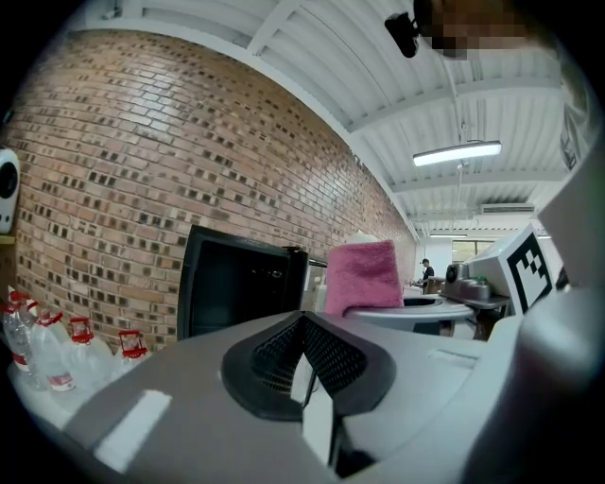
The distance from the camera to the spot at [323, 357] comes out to 7.6 cm.
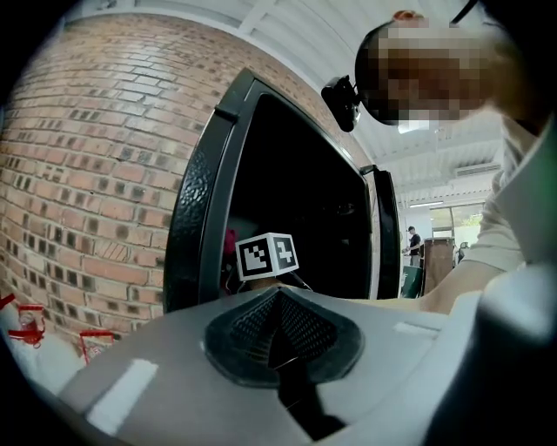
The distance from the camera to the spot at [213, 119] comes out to 8.1 cm.
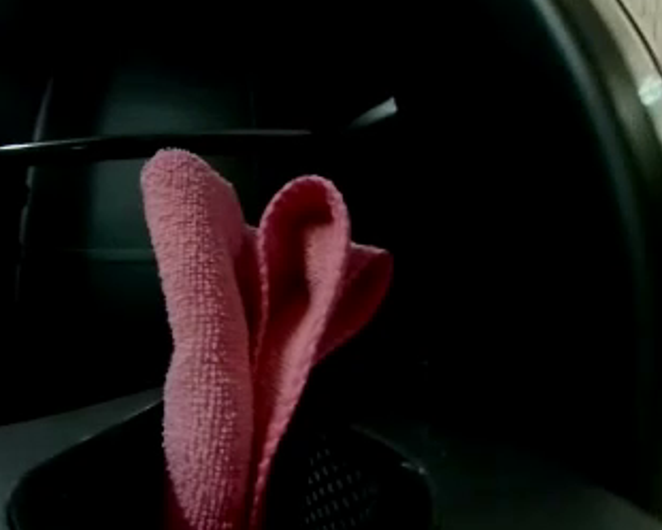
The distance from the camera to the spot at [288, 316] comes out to 8.9 cm.
